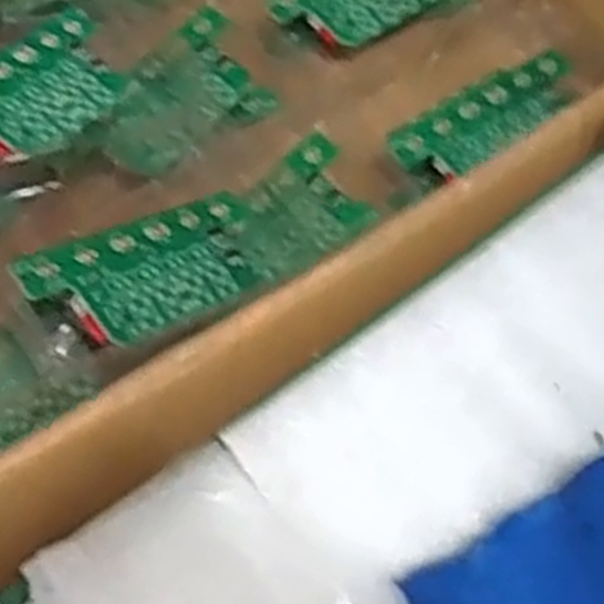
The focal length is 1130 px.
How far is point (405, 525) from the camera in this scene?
0.912 feet

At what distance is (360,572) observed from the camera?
0.890 feet

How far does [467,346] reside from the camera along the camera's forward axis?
0.992 feet

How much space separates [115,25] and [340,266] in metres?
0.33

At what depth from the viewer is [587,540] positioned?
279 millimetres

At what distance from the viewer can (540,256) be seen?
316 mm

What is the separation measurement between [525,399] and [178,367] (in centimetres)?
9.6

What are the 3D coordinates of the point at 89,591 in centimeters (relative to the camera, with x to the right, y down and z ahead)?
(-4.8, 6.5, 25.9)

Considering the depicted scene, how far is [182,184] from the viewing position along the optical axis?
57.0 centimetres

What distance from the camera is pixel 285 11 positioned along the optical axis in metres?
0.64

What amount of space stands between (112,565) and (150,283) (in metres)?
0.23

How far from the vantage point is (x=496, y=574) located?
0.904ft

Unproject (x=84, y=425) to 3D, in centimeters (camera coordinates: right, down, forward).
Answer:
(-6.0, 3.4, 31.0)

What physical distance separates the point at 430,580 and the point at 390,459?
0.03 metres

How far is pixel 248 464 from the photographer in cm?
27.6

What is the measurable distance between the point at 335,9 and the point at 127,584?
1.494ft

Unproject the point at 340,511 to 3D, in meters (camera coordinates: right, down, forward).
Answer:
(0.009, 0.050, 0.276)
